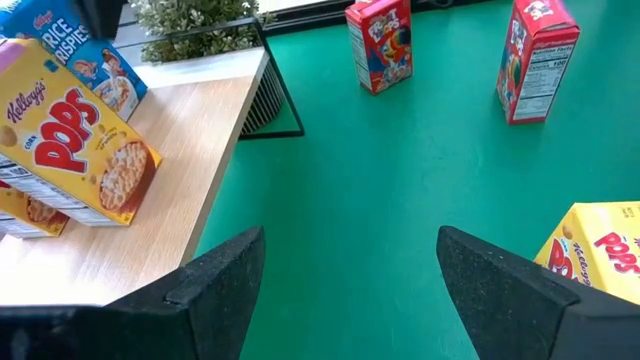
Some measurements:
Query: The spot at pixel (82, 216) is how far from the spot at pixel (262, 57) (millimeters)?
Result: 228 mm
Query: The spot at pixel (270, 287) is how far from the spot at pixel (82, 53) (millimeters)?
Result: 293 mm
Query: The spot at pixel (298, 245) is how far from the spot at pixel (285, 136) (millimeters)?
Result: 181 mm
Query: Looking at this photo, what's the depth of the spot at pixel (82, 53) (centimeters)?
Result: 29.5 cm
